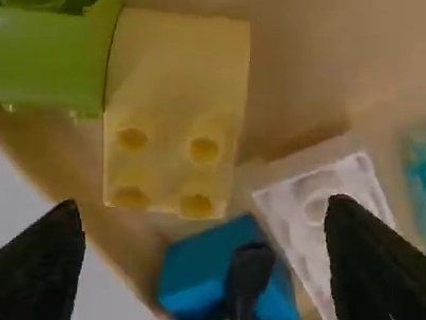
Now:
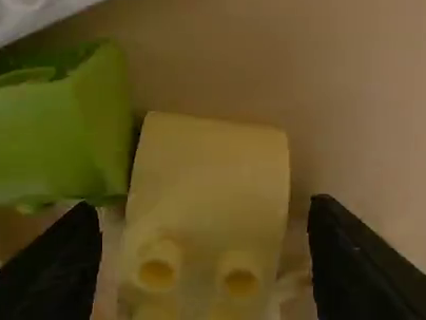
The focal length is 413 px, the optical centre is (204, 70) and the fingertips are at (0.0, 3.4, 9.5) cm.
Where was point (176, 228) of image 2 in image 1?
[149, 104]
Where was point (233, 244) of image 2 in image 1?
[198, 115]
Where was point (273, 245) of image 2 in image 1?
[234, 120]
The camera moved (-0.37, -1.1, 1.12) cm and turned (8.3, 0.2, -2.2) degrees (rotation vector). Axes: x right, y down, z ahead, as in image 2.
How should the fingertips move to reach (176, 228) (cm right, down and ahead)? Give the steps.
In image 1: (149, 104)
Lens distortion: small
Without the rotation = (149, 104) rotated by (-8.3, -0.2, 2.2) degrees = (144, 163)
Shift in y = 163 - 228 = -65 px
Pixels from centre = 163 - 70 = 93 px
Depth = (focal length * move down - pixels from centre * move ahead) / shift = (413 * (-1.1) - 93 * 1.12) / (-65) = (-454.3 - 104.16) / (-65) = -558.46 / (-65) = 8.6 cm
Right of the camera = (x - centre x) * depth / focal length = (176 - 204) * 8.6 / 413 = -0.6 cm
Down from the camera = (y - centre y) * depth / focal length = (228 - 70) * 8.6 / 413 = 3.3 cm
Offset = (right, down, depth) - fingertips = (-0.6, 3.3, 8.6) - (0.0, 3.4, 9.5) = (-0.6, -0.1, -0.9) cm
Between the fingers? yes
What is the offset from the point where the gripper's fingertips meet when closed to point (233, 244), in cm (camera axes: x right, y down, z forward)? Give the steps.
In image 1: (198, 115)
Lens distortion: small
Without the rotation = (198, 115) rotated by (-8.3, -0.2, 2.2) degrees = (193, 177)
Shift in y = 177 - 244 = -67 px
Pixels from centre = 177 - 70 = 107 px
Depth = (focal length * move down - pixels from centre * move ahead) / shift = (413 * (-1.1) - 107 * 1.12) / (-67) = (-454.3 - 119.84) / (-67) = -574.14 / (-67) = 8.6 cm
Right of the camera = (x - centre x) * depth / focal length = (233 - 204) * 8.6 / 413 = 0.6 cm
Down from the camera = (y - centre y) * depth / focal length = (244 - 70) * 8.6 / 413 = 3.6 cm
Offset = (right, down, depth) - fingertips = (0.6, 3.6, 8.6) - (0.0, 3.4, 9.5) = (0.6, 0.2, -0.9) cm
Between the fingers? yes
